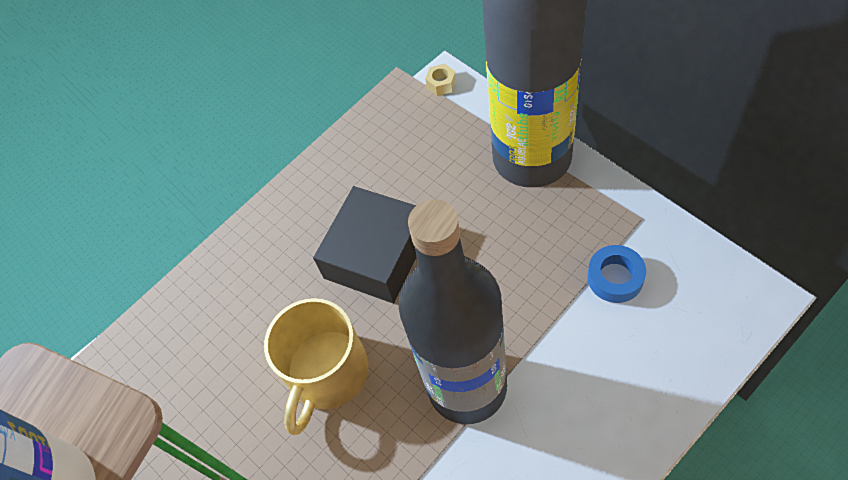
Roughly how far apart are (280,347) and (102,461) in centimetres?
31.9

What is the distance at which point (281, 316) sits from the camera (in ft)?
2.23

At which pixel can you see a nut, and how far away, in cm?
[438,74], 89.1 cm

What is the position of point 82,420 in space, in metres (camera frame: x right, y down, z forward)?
(-0.182, 0.096, 0.396)

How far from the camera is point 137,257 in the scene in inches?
62.75

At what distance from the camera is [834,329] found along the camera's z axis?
133.7cm

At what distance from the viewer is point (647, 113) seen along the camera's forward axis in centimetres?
95.4

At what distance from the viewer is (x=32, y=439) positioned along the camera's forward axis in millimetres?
335

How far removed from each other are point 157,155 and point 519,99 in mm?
1265

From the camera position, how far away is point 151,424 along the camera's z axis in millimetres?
390

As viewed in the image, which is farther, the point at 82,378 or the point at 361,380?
the point at 361,380

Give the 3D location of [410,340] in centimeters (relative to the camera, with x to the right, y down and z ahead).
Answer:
(-1.0, 7.5, 55.2)

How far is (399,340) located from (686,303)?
0.28m

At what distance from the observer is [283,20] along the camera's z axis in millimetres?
1904

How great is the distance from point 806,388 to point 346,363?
3.225 feet

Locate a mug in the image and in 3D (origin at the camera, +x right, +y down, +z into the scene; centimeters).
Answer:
(313, 353), at (-10.9, 11.2, 73.4)

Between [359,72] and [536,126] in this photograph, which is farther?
[359,72]

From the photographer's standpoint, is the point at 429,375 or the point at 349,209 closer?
the point at 429,375

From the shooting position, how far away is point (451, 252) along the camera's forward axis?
0.46 m
